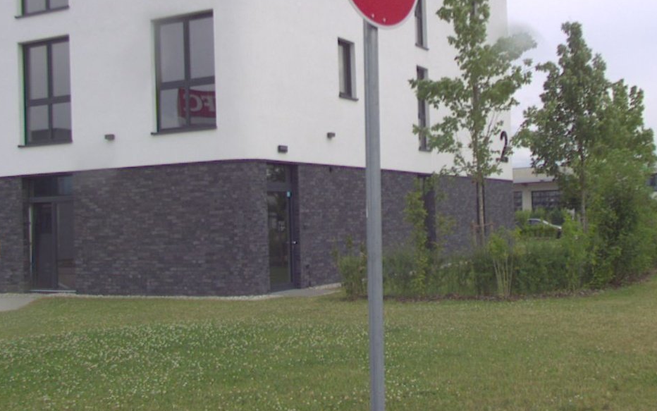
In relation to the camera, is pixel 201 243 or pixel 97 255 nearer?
pixel 201 243

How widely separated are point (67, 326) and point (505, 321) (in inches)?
273

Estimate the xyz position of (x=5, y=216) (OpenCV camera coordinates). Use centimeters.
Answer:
(-812, 25, 1779)

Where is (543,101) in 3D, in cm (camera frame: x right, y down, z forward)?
(594, -279, 1936)

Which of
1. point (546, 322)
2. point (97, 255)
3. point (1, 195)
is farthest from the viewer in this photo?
point (1, 195)

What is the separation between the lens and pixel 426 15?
2798 millimetres

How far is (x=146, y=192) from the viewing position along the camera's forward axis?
1599 cm

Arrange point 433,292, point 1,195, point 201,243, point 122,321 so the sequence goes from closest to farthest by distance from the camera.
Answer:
1. point 122,321
2. point 433,292
3. point 201,243
4. point 1,195

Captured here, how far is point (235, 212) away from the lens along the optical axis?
1509 cm

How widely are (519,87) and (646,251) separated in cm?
425

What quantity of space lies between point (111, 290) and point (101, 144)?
3325 millimetres

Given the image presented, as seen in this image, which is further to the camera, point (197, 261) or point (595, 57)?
point (595, 57)

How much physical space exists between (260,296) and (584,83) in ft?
35.3

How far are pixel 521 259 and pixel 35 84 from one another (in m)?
12.9

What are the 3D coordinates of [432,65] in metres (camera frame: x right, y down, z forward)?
(3.38, -4.41, 22.66)

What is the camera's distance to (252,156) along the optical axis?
1516 cm

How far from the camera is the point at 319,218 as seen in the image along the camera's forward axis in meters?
17.0

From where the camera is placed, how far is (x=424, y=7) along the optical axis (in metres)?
2.82

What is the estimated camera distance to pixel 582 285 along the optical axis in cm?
1338

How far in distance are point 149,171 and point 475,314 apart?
8.76m

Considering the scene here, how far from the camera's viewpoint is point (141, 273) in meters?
16.0

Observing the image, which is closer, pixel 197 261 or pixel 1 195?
pixel 197 261

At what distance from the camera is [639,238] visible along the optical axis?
1366 centimetres
